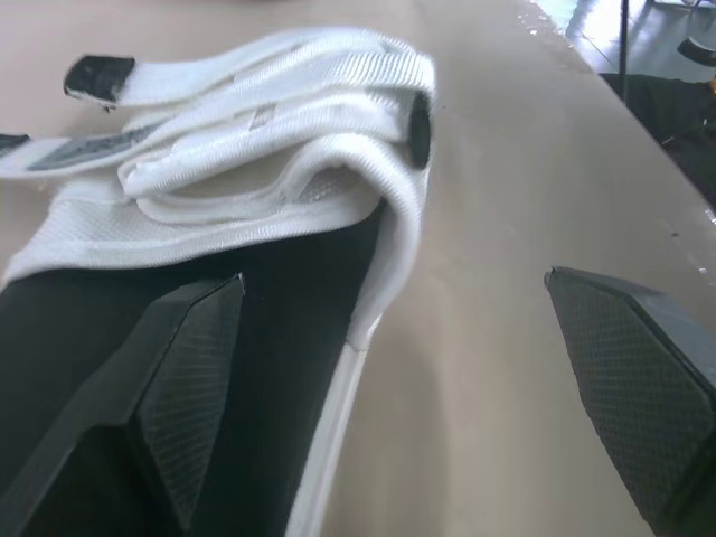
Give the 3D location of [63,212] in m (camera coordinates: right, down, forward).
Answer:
(-0.092, -0.017, 0.134)

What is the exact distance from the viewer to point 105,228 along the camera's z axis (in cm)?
12.5

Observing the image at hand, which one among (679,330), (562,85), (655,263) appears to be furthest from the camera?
(562,85)

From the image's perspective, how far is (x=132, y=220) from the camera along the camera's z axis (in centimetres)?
12.5

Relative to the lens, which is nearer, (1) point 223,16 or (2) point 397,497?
(2) point 397,497

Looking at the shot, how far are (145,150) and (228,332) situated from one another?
77mm

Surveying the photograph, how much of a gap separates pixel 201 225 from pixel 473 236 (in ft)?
0.32

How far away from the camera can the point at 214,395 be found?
0.08 meters

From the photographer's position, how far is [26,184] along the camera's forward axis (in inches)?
6.54

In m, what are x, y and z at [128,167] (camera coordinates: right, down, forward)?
(-0.070, -0.030, 0.131)

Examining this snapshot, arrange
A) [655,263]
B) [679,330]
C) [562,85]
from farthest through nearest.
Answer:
[562,85] → [655,263] → [679,330]

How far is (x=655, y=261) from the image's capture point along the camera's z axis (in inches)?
6.40

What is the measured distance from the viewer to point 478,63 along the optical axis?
0.27 metres

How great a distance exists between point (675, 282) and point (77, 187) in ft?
0.68

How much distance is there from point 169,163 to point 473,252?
103 millimetres

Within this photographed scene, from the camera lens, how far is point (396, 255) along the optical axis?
11.1cm

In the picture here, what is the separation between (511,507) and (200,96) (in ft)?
0.48

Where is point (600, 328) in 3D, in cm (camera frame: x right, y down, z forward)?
(4.3, 1.1, 7.9)

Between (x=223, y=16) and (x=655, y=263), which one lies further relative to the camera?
(x=223, y=16)

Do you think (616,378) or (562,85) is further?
(562,85)

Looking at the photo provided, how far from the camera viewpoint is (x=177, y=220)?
120mm

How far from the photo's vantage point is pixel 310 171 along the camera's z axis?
0.10m

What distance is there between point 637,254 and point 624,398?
11.4 cm
